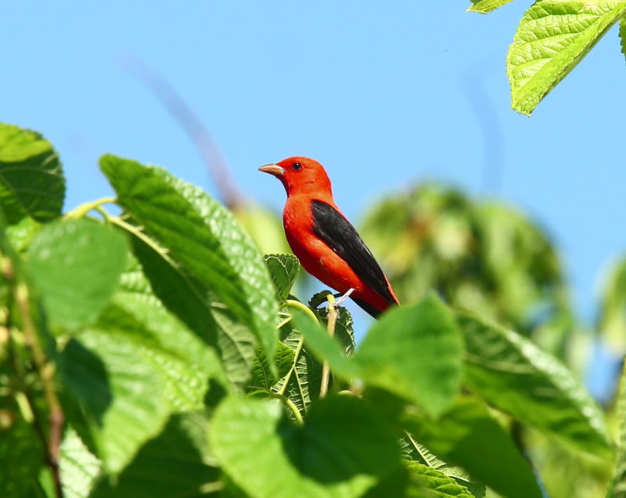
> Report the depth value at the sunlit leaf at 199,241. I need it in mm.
1082
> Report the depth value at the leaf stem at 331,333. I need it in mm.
1278
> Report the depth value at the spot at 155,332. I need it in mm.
1048
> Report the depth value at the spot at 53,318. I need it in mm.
991
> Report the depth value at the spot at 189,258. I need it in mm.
1086
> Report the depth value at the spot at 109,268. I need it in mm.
1012
